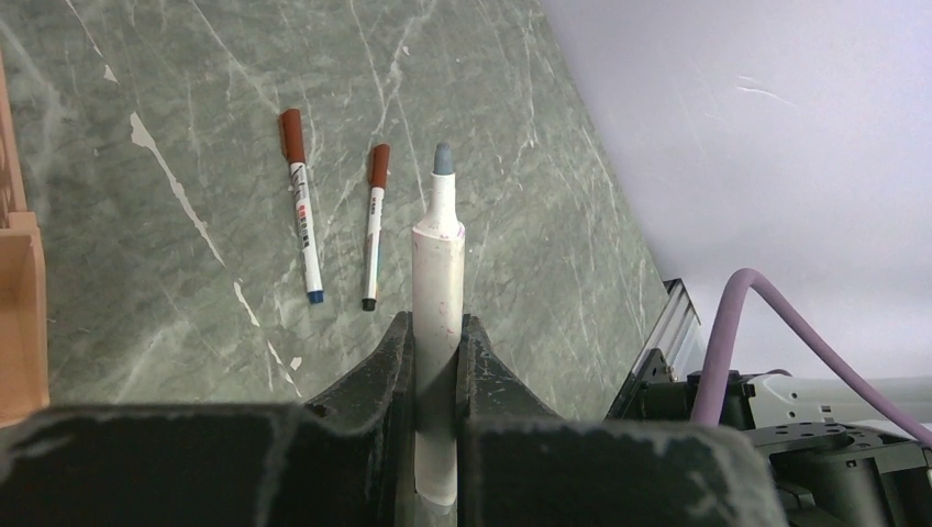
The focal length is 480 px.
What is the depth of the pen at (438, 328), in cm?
11.5
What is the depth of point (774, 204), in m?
0.69
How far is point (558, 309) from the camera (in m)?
0.54
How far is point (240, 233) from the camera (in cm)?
30.2
